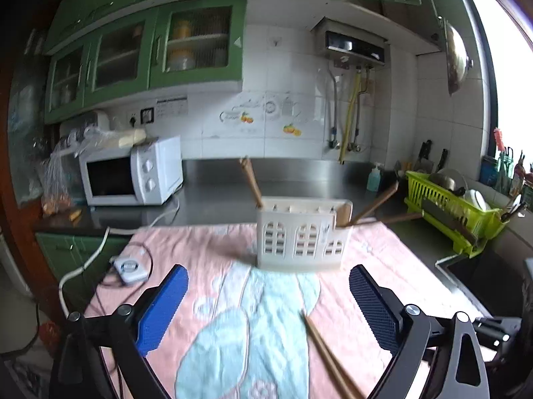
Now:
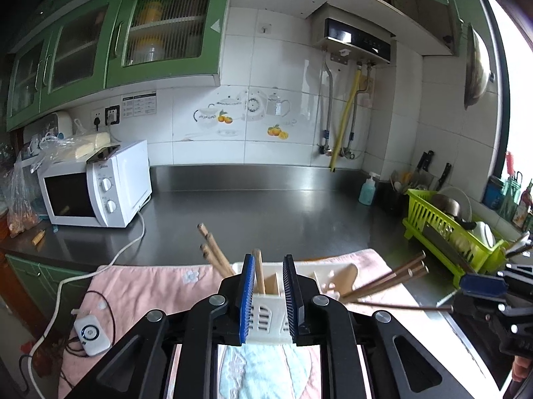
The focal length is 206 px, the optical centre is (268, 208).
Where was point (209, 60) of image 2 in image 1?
[235, 69]
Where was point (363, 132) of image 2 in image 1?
[367, 128]
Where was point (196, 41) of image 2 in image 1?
[223, 54]
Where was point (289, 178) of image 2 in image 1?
[304, 170]
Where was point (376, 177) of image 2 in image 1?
[381, 166]
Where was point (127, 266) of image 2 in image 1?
[165, 226]
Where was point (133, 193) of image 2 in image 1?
[169, 177]
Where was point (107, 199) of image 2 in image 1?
[148, 179]
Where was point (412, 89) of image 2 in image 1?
[408, 86]
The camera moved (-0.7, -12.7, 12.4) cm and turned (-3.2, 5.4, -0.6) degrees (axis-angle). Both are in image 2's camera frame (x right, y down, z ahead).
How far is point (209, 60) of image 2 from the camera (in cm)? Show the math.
Match in image 1: (235, 69)
Lens distortion: too large to triangulate
Depth by eye ≈ 44.3 cm
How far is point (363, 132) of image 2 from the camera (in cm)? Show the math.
Match in image 1: (367, 128)
Lens distortion: too large to triangulate
Depth by eye ≈ 96.6 cm
